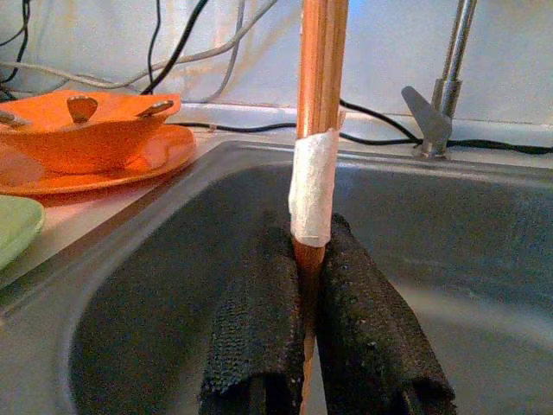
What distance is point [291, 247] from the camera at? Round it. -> approximately 3 inches
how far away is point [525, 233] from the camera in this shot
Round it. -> approximately 14 inches
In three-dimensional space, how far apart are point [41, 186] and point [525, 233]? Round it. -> approximately 19 inches
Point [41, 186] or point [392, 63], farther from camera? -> point [392, 63]
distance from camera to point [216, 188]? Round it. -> approximately 14 inches
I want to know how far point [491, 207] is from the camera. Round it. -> approximately 15 inches
